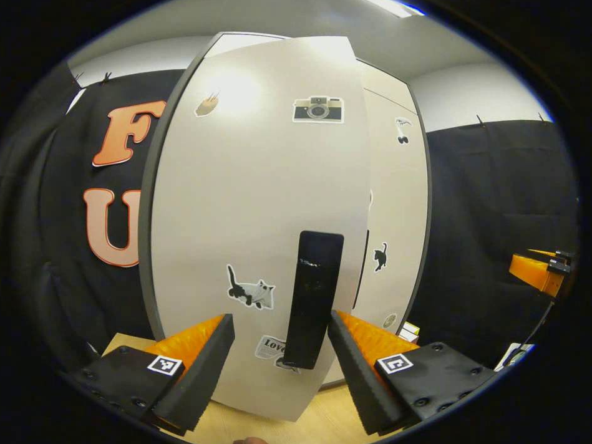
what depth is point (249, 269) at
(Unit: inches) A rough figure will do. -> 7 inches.
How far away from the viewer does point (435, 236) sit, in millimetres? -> 897 millimetres.
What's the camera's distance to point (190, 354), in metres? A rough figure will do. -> 0.08 metres.
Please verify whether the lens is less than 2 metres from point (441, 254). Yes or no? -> Yes.
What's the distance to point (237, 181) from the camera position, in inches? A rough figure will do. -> 7 inches.
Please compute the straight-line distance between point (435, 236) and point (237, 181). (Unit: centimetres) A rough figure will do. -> 110 centimetres.
